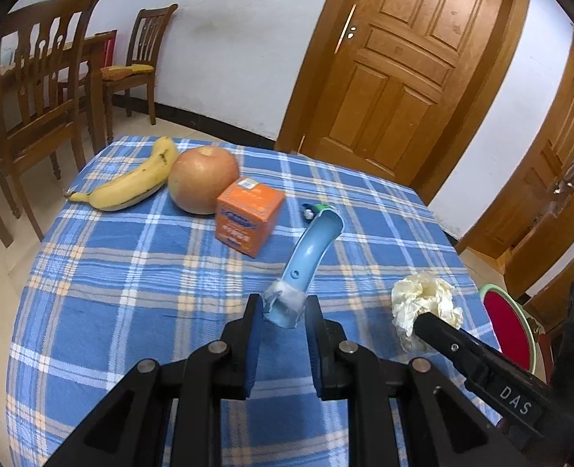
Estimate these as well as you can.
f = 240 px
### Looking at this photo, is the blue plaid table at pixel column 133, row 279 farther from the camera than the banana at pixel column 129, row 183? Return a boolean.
false

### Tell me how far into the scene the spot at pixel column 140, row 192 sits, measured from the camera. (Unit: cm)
Estimated at 20.0 cm.

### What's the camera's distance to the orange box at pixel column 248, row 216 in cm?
The orange box at pixel column 248, row 216 sits about 18.4 cm away.

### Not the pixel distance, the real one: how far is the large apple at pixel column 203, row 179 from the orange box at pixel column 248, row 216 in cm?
Estimated: 5.3 cm.

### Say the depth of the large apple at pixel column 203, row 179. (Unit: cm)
19.2 cm, roughly.

